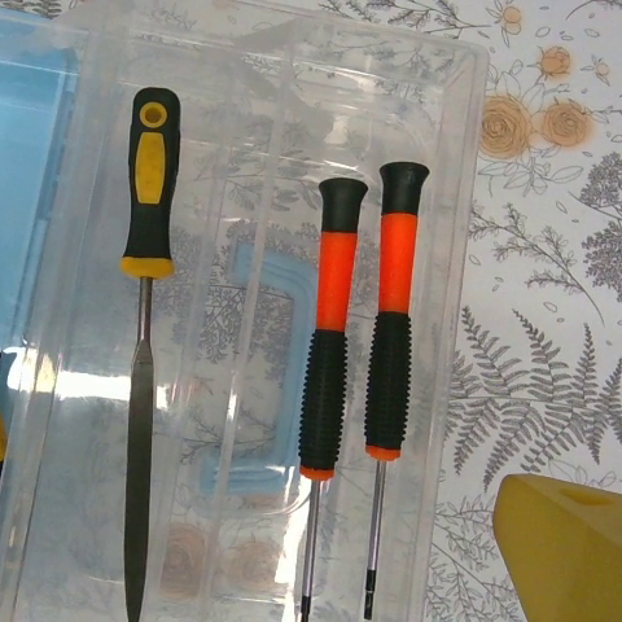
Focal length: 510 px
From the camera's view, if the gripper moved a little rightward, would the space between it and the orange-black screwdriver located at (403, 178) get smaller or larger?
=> smaller
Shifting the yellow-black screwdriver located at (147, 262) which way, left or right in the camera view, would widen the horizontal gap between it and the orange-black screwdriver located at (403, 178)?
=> left
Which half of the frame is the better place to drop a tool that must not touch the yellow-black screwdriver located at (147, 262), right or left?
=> right
